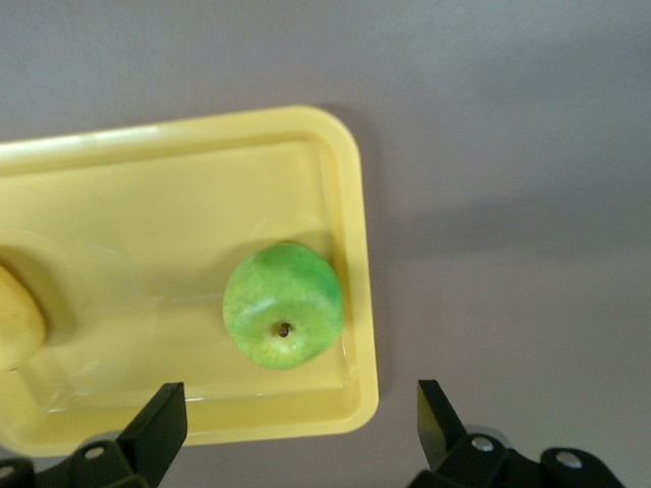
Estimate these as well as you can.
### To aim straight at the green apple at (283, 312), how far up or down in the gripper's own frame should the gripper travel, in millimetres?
12 up

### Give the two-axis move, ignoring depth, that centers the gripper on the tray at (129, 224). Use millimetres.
132 left, 61 up

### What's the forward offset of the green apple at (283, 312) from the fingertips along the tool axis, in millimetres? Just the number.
71

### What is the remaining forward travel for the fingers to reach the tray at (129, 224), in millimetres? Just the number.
129

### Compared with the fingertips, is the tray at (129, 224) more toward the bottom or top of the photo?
top

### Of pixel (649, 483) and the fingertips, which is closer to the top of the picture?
the fingertips

